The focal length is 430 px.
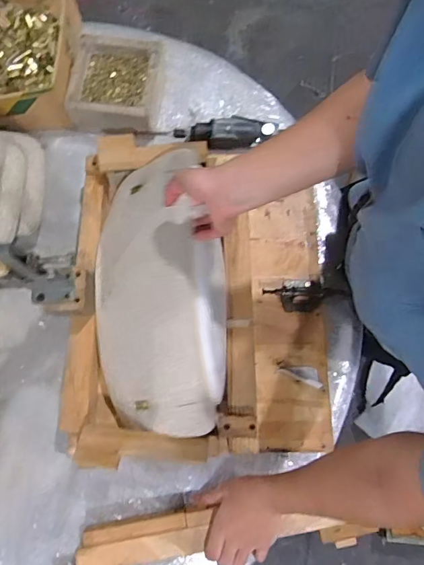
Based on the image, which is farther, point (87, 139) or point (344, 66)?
point (344, 66)

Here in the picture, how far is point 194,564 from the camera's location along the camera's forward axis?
68.2 cm

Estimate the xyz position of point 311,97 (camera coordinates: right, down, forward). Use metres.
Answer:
(0.417, -0.777, 1.819)

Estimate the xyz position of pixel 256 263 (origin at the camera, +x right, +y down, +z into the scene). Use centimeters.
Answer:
(8.1, -3.5, 78.3)

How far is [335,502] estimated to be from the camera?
49.0 centimetres

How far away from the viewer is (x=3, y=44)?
875 millimetres

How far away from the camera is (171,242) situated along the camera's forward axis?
0.64 metres

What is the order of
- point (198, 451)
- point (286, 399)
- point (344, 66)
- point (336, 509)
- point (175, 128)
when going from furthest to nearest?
point (344, 66) → point (175, 128) → point (286, 399) → point (198, 451) → point (336, 509)

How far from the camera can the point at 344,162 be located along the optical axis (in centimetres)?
46.9

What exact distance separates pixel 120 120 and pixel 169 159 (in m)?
0.22

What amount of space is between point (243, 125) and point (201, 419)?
550mm

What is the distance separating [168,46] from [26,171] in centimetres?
39.8

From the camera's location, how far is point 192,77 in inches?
35.73

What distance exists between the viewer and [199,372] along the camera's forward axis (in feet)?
2.01

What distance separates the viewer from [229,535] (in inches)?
24.94

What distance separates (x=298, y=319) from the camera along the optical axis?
75.5 centimetres

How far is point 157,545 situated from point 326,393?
353 mm

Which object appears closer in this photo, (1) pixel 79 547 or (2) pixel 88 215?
(1) pixel 79 547

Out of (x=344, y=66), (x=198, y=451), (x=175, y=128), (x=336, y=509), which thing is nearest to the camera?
(x=336, y=509)

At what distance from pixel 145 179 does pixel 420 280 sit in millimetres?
513

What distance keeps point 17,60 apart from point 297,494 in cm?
94.7

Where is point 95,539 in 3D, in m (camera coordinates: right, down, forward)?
(-0.174, 0.385, 0.647)

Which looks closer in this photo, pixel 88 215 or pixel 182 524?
pixel 182 524
